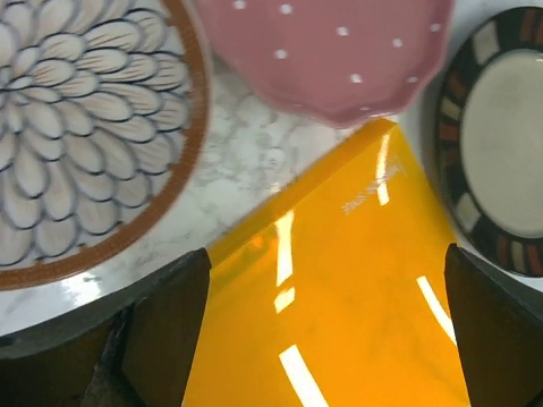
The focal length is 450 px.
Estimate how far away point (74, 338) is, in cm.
7.5
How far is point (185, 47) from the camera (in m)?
0.249
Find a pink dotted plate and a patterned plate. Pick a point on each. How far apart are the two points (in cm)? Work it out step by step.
Pink dotted plate: pixel (329, 18), depth ≈ 30.7 cm
Patterned plate: pixel (533, 138), depth ≈ 39.4 cm
Difference across the image ≈ 19.5 cm
Depth difference = 39.4 - 30.7 = 8.7 cm
Straight-line distance = √(difference across the image² + depth difference²) = √(19.5² + 8.7²) = 21.4 cm
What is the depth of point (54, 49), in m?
0.242
